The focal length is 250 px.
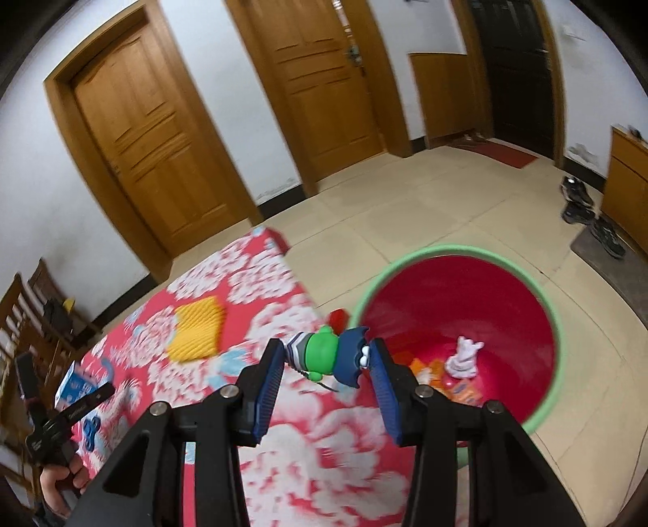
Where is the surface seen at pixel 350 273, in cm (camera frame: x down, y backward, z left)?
(-3.7, -110.0, -11.2)

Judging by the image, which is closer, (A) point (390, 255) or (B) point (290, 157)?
(A) point (390, 255)

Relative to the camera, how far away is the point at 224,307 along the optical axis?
1.033 feet

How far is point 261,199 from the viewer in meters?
1.64

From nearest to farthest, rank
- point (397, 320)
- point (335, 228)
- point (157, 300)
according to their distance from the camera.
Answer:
point (397, 320) → point (157, 300) → point (335, 228)

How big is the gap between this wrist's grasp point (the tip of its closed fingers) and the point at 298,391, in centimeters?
9.6

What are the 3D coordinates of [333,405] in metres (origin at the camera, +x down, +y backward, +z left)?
(0.099, -0.183, -0.007)

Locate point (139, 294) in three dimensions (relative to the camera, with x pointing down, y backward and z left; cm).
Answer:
(10.7, -162.9, 152.9)

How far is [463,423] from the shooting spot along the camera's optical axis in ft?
0.21

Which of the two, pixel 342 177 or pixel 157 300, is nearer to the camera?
pixel 157 300

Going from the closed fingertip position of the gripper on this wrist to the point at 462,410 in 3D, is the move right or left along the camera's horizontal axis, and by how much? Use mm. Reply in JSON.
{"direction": "right", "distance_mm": 47}

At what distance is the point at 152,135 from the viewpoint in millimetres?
1218

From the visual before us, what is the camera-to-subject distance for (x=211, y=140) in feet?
4.14

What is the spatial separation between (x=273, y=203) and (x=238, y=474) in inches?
70.18

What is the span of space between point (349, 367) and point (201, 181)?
1892 millimetres

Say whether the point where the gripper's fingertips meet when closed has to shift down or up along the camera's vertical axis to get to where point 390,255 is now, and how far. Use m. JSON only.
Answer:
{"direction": "up", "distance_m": 0.157}

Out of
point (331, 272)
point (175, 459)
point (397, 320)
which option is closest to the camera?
point (175, 459)

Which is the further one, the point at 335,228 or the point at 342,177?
the point at 342,177

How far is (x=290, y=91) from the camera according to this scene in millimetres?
1407

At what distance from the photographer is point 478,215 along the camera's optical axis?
1089 mm

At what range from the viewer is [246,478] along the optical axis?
6.00 inches

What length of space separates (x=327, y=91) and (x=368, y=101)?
400mm

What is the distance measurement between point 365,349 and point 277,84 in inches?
70.18

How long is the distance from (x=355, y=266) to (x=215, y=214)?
1265mm

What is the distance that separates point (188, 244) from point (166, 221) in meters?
0.27

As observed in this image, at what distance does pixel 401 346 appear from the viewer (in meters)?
0.39

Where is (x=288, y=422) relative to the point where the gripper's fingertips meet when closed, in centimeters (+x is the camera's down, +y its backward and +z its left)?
(8.0, -5.3, 3.1)
